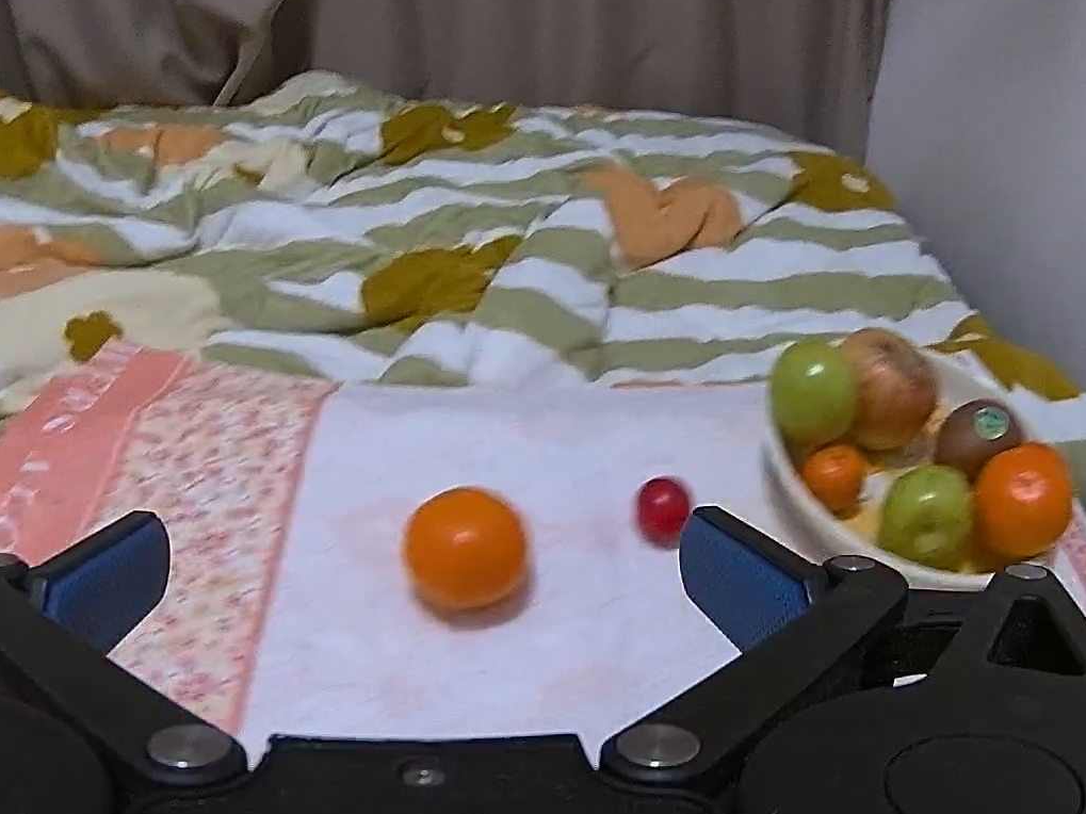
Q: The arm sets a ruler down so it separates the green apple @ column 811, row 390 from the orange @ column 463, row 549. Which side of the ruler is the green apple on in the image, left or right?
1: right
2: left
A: 1: right
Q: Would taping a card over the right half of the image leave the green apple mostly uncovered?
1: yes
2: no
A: 2: no
